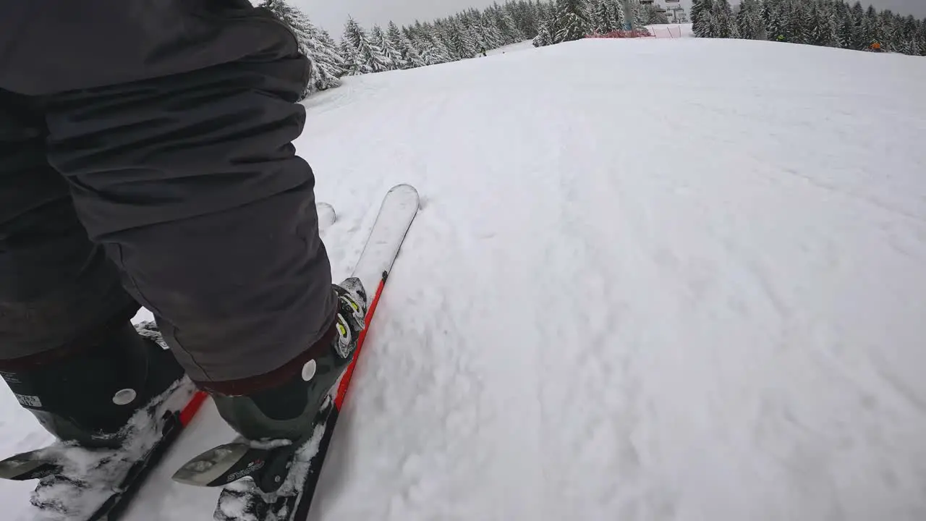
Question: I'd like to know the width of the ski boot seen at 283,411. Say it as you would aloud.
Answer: thirteen centimetres

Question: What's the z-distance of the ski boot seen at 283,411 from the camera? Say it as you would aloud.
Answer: fifty-seven centimetres

